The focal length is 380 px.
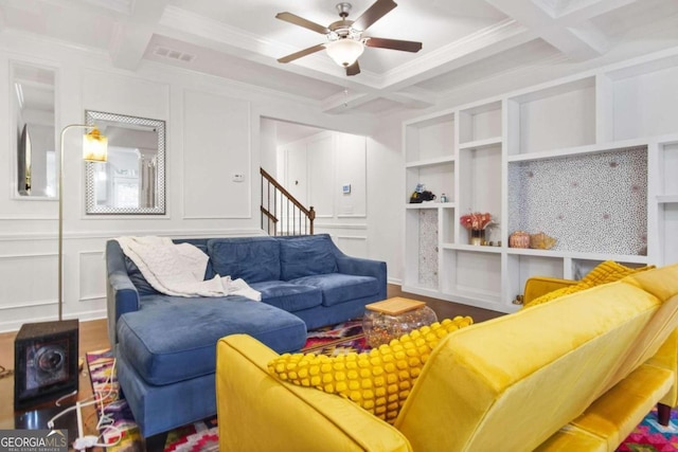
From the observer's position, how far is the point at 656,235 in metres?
3.06

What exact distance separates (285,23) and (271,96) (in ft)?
5.46

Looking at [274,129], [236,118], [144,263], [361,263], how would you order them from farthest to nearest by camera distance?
[274,129]
[236,118]
[361,263]
[144,263]

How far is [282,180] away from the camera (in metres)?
8.11

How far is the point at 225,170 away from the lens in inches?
177

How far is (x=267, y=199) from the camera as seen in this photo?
6.16m

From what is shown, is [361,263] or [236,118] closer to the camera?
[361,263]

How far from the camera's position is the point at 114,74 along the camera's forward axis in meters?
3.81

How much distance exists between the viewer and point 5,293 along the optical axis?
3.35 m

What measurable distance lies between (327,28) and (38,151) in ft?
9.84

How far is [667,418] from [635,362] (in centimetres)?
89

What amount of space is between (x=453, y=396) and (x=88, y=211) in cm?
408

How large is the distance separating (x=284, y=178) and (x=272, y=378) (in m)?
7.29

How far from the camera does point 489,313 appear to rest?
4.07 metres

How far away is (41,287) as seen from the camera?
350 cm

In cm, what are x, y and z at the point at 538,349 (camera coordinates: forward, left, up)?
(66, -35, -22)

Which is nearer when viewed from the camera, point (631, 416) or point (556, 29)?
point (631, 416)

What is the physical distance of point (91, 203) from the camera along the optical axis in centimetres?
372

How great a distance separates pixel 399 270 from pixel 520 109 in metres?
2.71

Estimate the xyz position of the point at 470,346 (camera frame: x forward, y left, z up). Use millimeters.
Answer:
(620, -216, -198)

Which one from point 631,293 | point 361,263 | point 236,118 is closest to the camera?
point 631,293

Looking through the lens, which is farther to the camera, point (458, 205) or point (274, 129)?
point (274, 129)

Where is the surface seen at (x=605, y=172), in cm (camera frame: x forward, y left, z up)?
(353, -248, 50)
